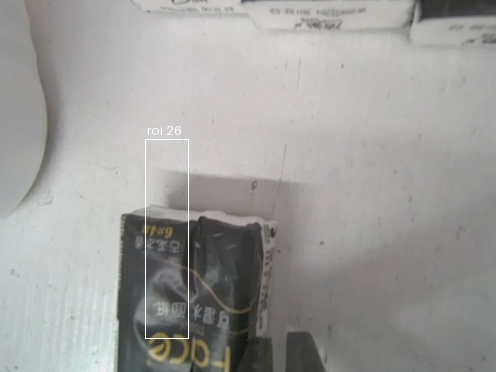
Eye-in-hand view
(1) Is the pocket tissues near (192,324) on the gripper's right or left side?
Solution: Left.
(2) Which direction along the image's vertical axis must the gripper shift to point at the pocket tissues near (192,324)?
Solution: Up.
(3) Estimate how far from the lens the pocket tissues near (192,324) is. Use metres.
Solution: Around 0.086 m.
